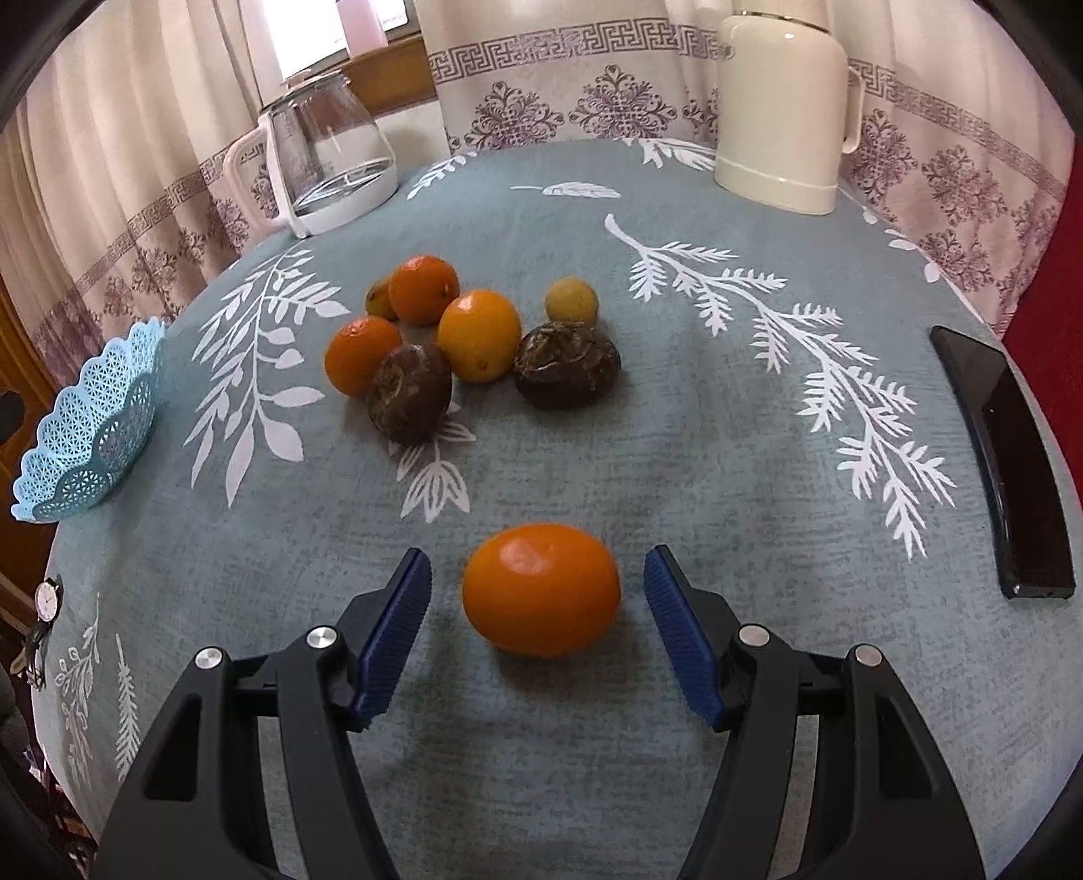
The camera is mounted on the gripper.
[request] Width of the single orange please. Answer in m. Use a full sentence.
[reply] In reality, the single orange is 0.041 meters wide.
[request] Compute the depth of the single orange in camera coordinates. Answer in m. Use a full sentence.
[reply] The single orange sits 0.093 meters from the camera.
